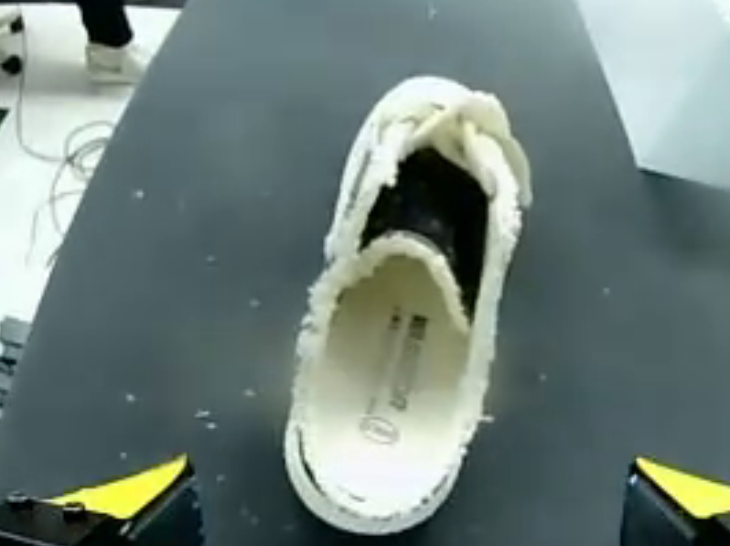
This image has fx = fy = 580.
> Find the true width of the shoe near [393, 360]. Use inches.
2.8
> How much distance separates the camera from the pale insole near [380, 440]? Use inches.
9.2
